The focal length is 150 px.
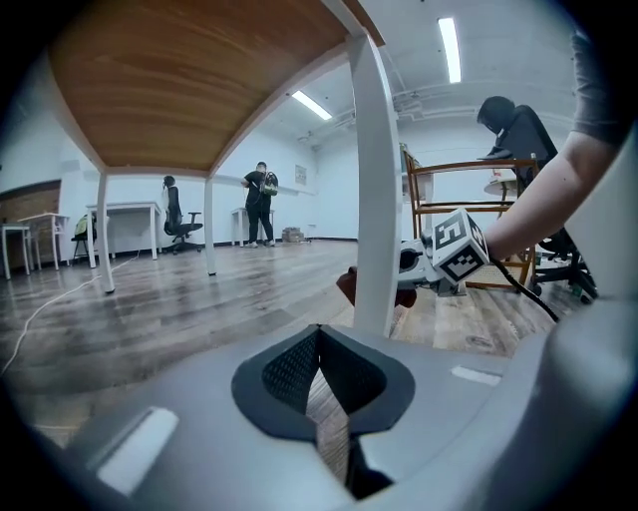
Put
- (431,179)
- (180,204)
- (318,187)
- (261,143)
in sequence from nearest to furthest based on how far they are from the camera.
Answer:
(431,179), (180,204), (261,143), (318,187)

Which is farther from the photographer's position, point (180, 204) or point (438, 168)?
point (180, 204)

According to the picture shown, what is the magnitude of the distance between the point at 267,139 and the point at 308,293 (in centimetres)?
411.8

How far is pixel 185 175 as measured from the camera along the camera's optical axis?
737mm

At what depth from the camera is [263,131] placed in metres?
3.027

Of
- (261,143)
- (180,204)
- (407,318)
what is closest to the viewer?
(407,318)

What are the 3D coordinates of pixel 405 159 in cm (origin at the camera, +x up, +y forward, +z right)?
(48.5, 64.5, 45.6)

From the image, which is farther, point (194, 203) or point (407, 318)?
point (194, 203)

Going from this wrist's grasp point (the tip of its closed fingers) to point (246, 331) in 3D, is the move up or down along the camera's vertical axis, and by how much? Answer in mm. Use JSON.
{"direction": "down", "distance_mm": 181}

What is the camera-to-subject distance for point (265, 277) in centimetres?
89.8

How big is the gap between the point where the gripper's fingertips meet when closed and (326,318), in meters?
0.396

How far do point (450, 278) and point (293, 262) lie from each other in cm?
123.2

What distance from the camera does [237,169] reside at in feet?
9.186

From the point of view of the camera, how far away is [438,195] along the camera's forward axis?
262.7 cm

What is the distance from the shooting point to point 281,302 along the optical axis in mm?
582

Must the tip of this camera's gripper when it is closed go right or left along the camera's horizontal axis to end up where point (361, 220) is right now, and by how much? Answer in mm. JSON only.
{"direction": "right", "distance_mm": 51}

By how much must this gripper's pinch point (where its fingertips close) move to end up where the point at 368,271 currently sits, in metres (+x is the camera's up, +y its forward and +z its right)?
(0.026, 0.090, 0.062)

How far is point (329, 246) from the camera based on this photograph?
110.88 inches

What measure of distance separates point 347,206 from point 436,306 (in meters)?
3.899

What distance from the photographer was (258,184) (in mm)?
2350

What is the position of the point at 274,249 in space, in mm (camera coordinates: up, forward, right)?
(50, 2347, -689)

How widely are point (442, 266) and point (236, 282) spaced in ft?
2.968

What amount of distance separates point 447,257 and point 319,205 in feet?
15.745

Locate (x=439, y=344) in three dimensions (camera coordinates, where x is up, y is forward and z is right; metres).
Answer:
(-0.252, 0.303, 0.329)

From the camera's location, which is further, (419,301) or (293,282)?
(293,282)

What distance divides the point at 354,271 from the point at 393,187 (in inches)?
7.23

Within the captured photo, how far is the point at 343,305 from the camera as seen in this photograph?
0.559 metres
